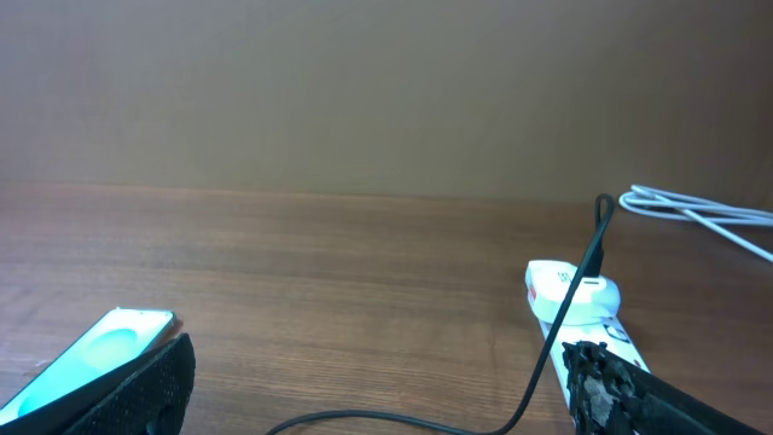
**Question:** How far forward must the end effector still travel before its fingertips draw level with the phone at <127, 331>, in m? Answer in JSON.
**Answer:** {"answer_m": 0.196}

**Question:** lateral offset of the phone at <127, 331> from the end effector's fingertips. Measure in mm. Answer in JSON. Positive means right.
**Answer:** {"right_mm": -227}

